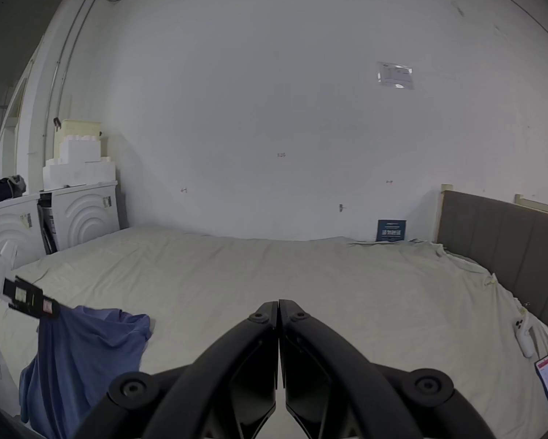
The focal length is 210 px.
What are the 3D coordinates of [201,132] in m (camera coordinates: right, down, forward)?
(-0.449, -0.533, 1.161)

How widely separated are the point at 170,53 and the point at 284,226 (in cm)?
148.6

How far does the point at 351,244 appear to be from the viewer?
3.282ft

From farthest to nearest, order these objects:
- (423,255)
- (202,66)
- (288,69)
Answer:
1. (202,66)
2. (288,69)
3. (423,255)

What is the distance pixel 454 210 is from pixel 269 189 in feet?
3.27

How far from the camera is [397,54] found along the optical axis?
2.683 feet

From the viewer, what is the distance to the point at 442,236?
85.4 cm

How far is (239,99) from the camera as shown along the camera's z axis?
42.22 inches

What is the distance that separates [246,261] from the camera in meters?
0.84

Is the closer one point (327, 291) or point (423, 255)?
point (327, 291)

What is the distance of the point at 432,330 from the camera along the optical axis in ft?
1.18

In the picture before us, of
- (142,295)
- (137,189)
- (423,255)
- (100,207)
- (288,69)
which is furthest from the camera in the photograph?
(137,189)

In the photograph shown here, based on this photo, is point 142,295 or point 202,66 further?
point 202,66

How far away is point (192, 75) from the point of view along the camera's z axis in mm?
1085

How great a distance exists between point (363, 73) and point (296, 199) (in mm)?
839

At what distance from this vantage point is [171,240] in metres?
1.07

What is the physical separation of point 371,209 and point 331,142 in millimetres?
428

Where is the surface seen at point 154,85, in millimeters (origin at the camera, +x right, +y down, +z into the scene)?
(-885, -966, 1147)

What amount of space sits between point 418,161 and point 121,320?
4.796ft

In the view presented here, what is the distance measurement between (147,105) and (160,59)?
0.37m

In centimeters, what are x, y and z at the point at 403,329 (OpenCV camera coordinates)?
(31.0, 27.0, 39.4)

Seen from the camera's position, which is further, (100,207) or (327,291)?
(100,207)

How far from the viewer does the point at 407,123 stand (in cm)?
91.9
